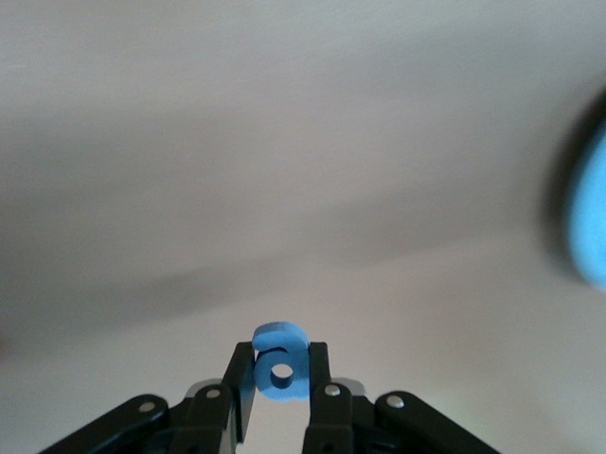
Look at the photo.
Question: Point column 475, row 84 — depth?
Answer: about 9.3 inches

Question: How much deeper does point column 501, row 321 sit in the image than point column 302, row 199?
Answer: about 3.1 inches

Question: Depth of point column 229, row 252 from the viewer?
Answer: about 9.8 inches

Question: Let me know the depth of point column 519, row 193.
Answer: about 10.8 inches

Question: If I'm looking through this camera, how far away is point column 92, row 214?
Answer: about 8.8 inches

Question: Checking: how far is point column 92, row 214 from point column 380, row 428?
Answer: about 8.0 inches

